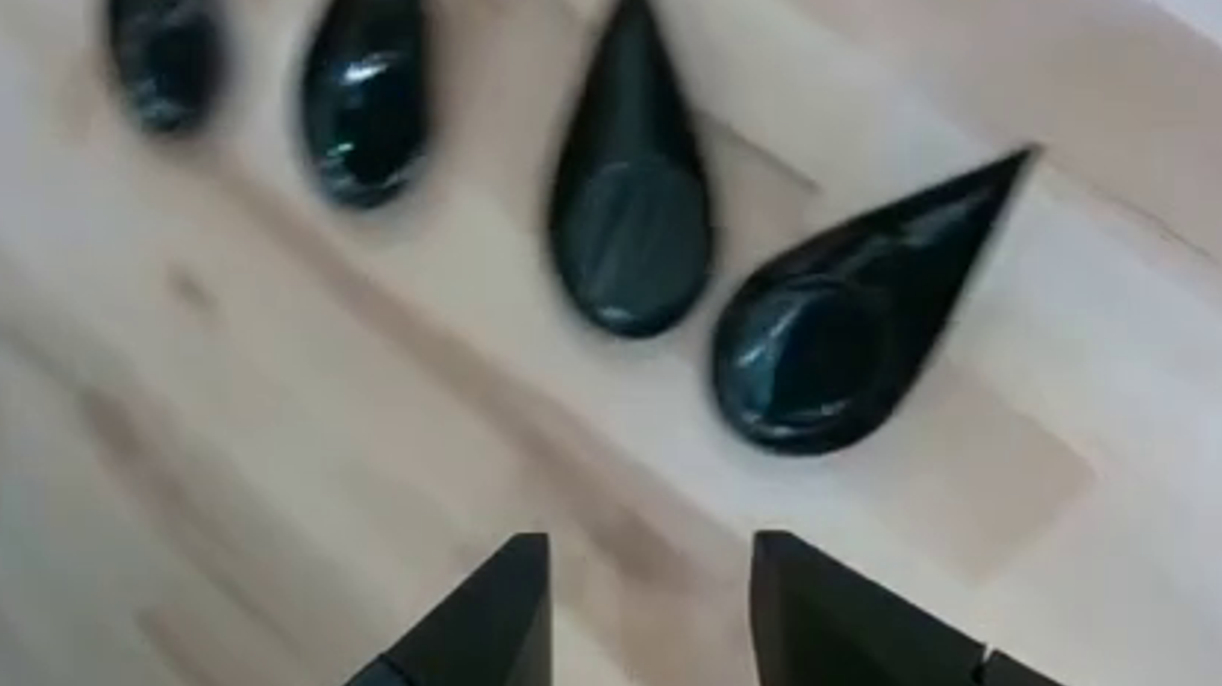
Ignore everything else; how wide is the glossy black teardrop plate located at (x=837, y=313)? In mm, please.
approx. 38mm

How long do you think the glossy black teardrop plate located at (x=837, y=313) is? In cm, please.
approx. 7.9cm

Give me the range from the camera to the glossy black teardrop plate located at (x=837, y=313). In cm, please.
approx. 23.4cm

